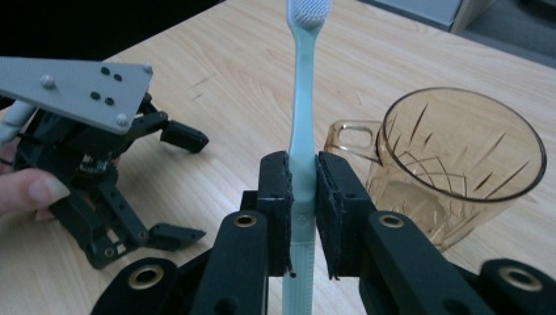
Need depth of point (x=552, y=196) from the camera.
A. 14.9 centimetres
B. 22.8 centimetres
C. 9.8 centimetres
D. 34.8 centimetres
B.
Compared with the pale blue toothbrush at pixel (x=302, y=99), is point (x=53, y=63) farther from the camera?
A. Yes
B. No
A.
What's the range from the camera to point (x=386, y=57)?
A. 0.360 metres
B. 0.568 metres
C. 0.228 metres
A.
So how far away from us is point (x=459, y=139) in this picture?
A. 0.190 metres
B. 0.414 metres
A.
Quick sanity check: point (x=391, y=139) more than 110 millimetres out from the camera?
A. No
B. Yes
B.
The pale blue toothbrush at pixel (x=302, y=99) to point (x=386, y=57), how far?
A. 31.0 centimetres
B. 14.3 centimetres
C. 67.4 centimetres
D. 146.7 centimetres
A.
